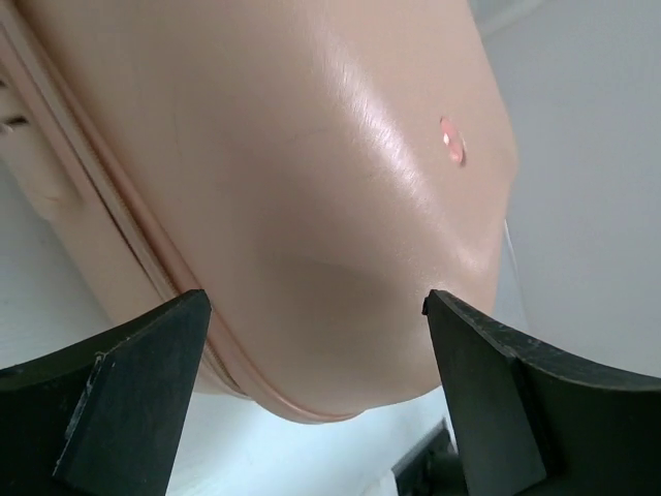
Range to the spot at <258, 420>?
It's about 352 mm away.
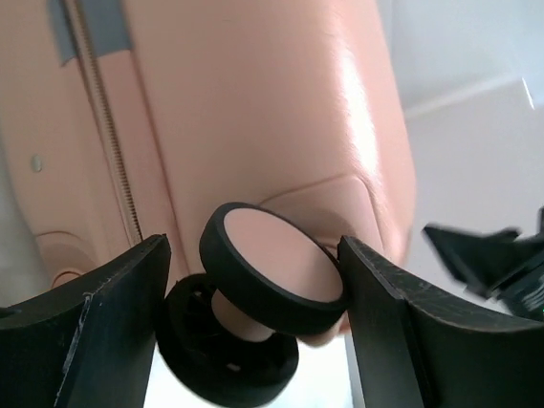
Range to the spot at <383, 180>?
It's about 187 mm away.
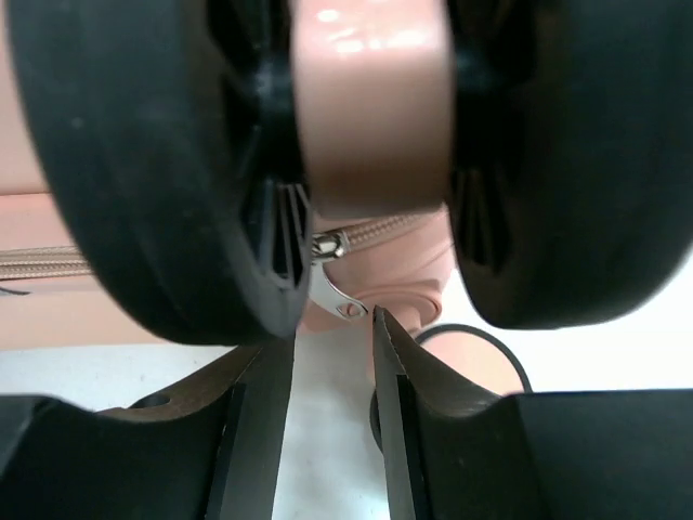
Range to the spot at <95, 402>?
It's about 223 mm away.
